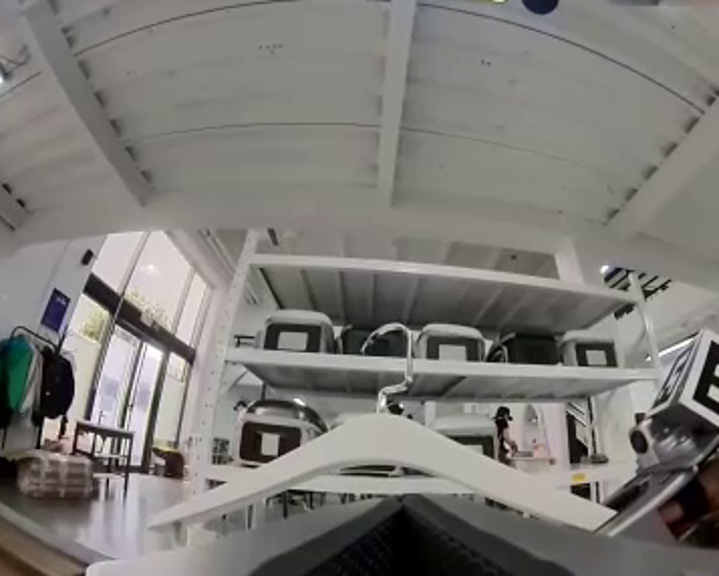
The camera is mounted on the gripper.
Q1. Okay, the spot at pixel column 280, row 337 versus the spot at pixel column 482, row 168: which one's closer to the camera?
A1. The spot at pixel column 280, row 337.

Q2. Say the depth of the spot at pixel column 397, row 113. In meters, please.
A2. 1.56 m.

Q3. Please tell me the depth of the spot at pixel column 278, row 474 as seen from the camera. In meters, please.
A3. 0.19 m.

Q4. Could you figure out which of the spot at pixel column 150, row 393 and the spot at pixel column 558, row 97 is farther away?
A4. The spot at pixel column 150, row 393.

